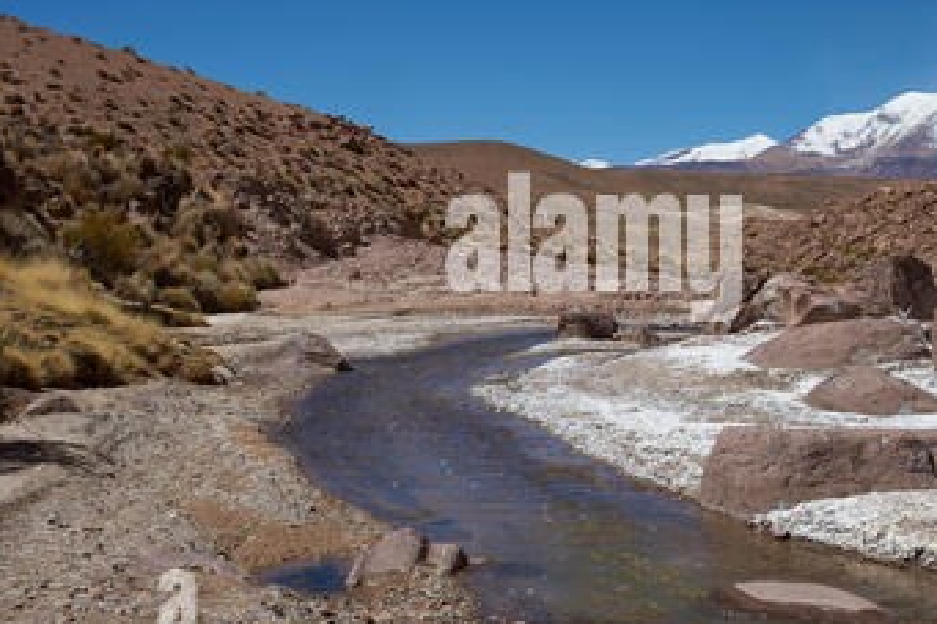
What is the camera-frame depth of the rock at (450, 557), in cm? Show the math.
Opposite edges: (426, 559), (469, 559)
Actual size across the line of sight ≈ 33.2 cm
Apparent size = 469 - 426 = 43 px
Focal length ≈ 990 px
Distance = focal length × actual size / apparent size = 990 × 33.2 / 43 = 764.4 cm
